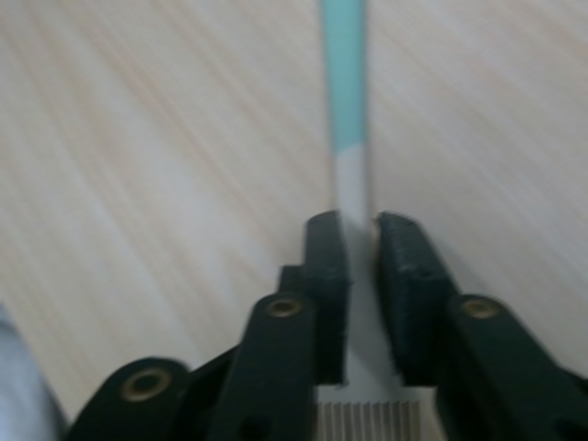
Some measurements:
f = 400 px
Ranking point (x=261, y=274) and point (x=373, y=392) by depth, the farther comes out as point (x=261, y=274).
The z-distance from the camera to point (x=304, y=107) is 0.125m.
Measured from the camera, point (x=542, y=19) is 0.116m away.
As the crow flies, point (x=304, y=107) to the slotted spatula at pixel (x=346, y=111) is 0.014m.
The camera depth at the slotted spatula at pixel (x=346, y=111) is 0.119m.
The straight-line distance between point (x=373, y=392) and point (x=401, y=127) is 0.075m.
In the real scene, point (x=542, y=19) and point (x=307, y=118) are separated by 0.079m, point to point.
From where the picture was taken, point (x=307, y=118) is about 0.124m away.
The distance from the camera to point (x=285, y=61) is 0.129m.
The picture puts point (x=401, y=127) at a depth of 0.118m.
